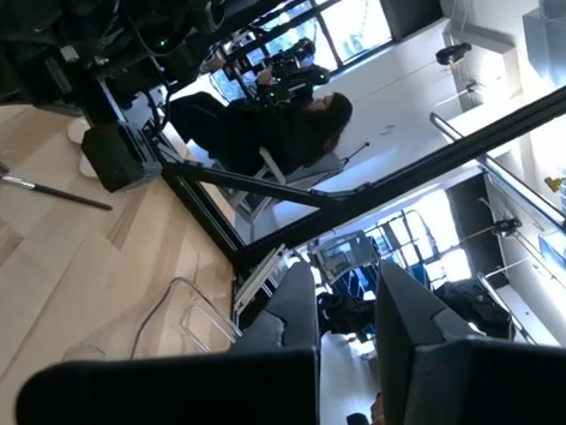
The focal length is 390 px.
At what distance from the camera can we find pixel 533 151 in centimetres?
379.5

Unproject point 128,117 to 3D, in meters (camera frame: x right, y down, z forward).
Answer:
(-0.224, -0.139, 0.578)

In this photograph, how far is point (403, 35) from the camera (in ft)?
14.277

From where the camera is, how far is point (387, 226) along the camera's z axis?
15.863ft

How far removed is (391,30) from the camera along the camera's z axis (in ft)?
14.215

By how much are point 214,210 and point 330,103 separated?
5.411ft

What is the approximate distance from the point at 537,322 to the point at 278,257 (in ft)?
16.773

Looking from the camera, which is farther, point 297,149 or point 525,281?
point 525,281

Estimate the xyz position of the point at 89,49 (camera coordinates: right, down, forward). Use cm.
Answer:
(-9.2, -7.7, 18.8)

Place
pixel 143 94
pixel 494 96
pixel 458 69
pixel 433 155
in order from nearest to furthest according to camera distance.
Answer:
pixel 143 94 → pixel 433 155 → pixel 494 96 → pixel 458 69

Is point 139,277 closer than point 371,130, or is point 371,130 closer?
point 139,277

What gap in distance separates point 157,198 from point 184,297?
0.158 metres

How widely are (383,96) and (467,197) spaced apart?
162.6 centimetres

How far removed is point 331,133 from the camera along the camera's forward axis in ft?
7.444

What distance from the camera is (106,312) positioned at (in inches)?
15.09

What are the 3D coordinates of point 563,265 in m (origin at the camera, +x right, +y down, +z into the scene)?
(2.769, 0.527, 3.661)

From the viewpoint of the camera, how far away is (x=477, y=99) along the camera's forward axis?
14.580 feet

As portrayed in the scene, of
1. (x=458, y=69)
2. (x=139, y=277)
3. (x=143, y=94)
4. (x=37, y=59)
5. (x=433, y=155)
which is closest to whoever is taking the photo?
(x=37, y=59)

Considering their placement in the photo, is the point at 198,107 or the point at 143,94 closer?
the point at 143,94

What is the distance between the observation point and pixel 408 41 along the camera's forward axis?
4.383 metres

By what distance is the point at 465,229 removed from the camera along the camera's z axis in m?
4.814

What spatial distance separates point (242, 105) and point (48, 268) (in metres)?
1.971

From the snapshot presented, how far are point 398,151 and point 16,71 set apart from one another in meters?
4.884
